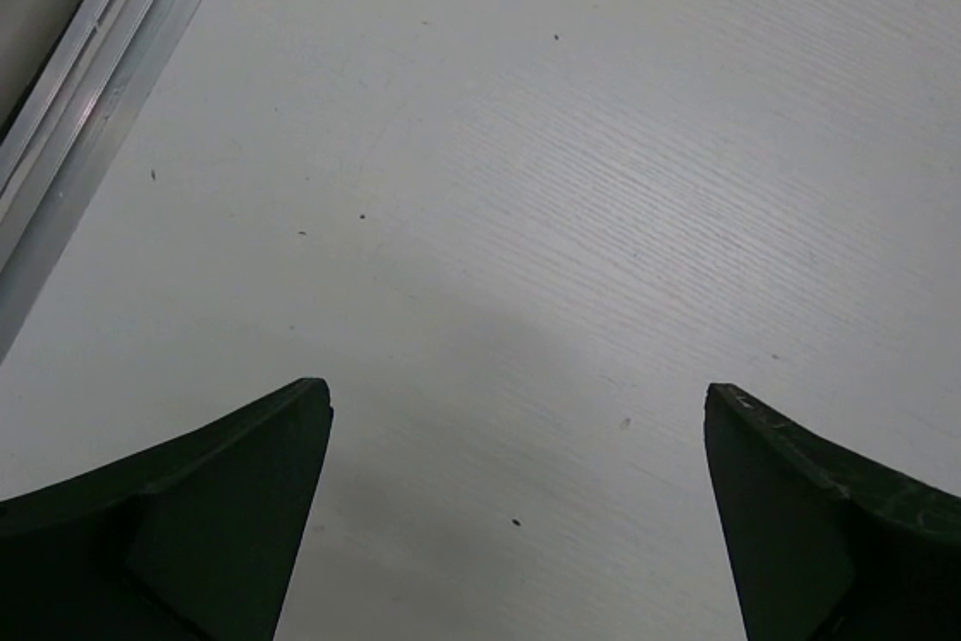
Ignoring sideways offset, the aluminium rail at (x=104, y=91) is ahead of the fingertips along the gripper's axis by 0.186 meters.
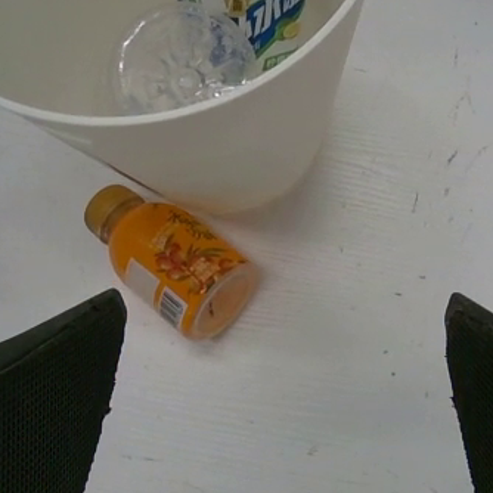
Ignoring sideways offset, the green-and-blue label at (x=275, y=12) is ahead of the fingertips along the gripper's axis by 0.207 meters.
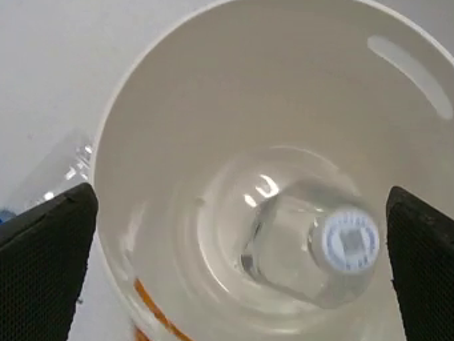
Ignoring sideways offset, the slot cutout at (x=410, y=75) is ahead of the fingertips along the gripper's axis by 0.141 meters.
